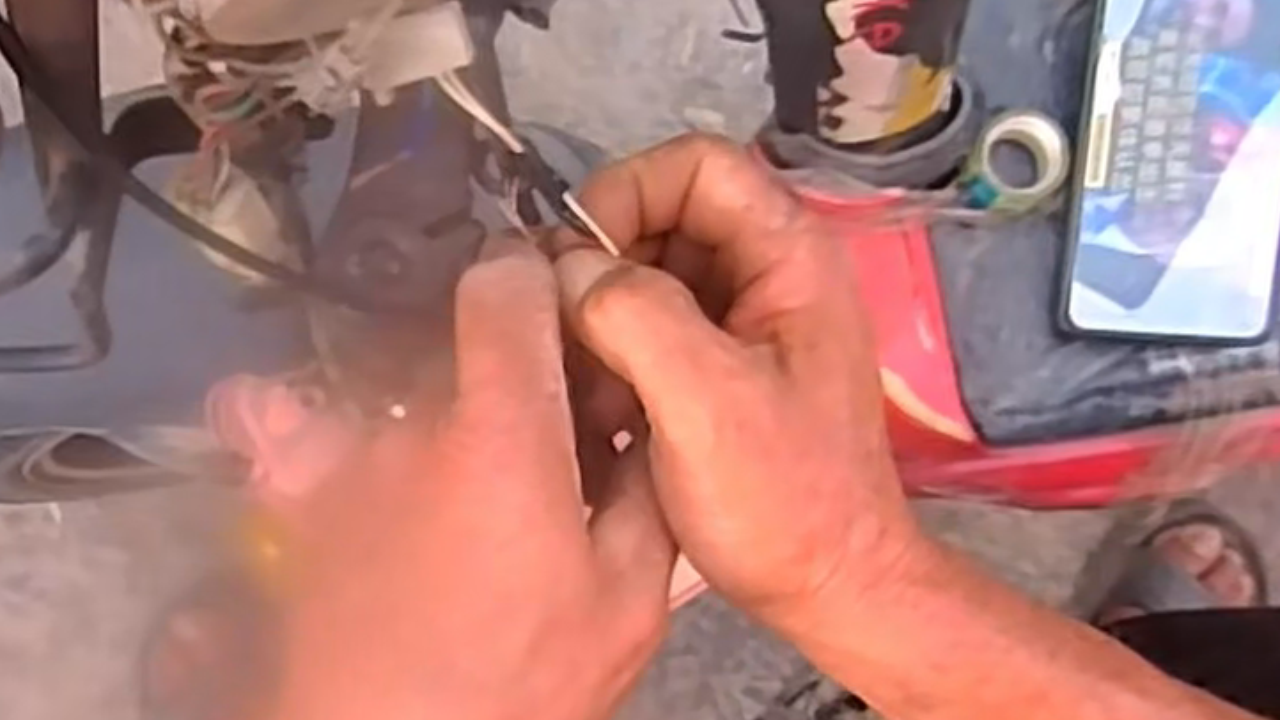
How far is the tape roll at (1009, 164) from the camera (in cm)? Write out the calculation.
Edge pixels: (964, 164), (1070, 164)
Actual size ≈ 4.2 cm
Size in the image = 1070 - 964 = 106 px
Focal length ≈ 1220 px
Distance from the camera = focal length * actual size / size in the image = 1220 * 4.2 / 106 = 48.3 cm
